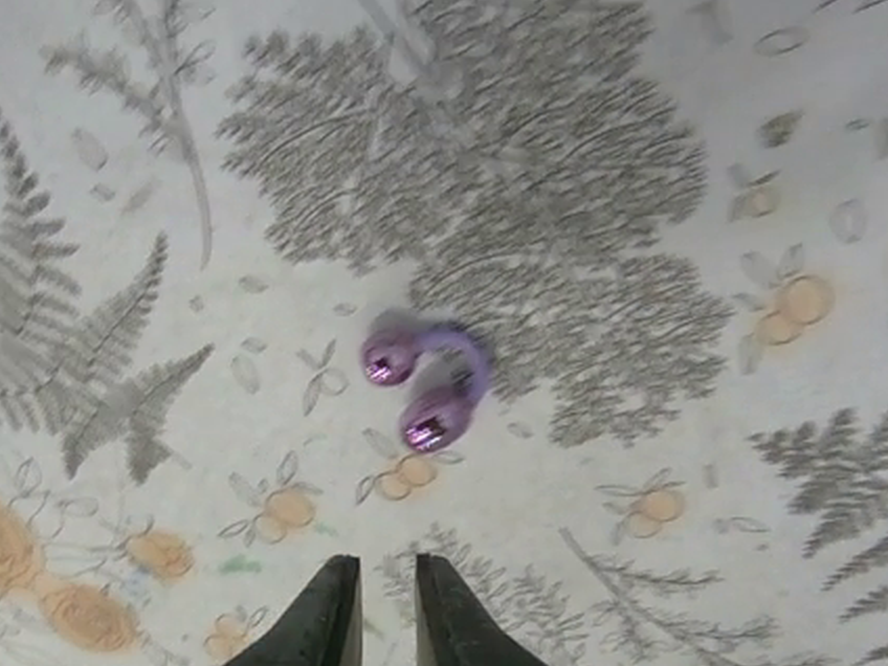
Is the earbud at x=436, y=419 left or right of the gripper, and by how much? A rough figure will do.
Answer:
Probably 1 cm right.
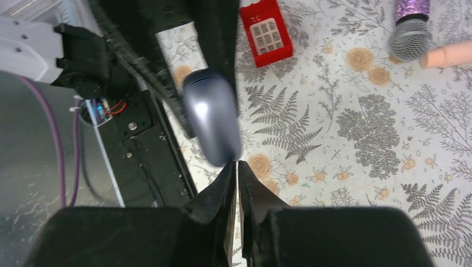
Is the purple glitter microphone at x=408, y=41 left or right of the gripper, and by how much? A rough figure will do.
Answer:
Probably 24 cm right.
